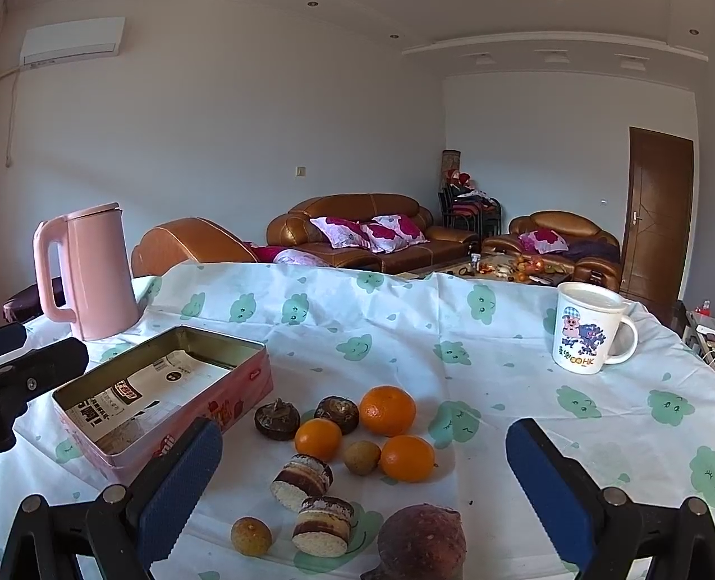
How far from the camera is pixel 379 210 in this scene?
11.165 feet

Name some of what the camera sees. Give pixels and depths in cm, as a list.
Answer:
- large brownish-purple tuber-like fruit (420, 546): 13.0 cm
- white cartoon-printed mug (589, 336): 33.6 cm
- small yellow-brown round fruit (250, 536): 15.5 cm

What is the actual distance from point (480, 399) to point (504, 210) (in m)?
4.393

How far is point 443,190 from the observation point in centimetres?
426.9

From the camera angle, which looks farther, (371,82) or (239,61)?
(371,82)

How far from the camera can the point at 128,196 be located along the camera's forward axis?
78.21 inches

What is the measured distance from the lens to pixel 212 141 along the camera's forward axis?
236.3 centimetres

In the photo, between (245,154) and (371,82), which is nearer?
(245,154)

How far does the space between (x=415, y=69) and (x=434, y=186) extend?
5.484ft

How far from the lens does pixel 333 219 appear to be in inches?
109.39

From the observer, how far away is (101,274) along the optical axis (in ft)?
1.450

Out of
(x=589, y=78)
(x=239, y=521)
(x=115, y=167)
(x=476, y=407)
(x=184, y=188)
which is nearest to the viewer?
(x=239, y=521)

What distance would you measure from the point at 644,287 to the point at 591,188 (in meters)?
1.337

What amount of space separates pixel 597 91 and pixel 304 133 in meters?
3.529

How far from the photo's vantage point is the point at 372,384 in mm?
353

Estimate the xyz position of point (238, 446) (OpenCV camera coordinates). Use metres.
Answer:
(-0.101, 0.130, 0.255)

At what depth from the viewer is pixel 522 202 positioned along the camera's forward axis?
3.955 metres

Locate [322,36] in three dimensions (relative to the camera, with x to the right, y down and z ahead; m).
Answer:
(-0.355, -2.599, 2.790)
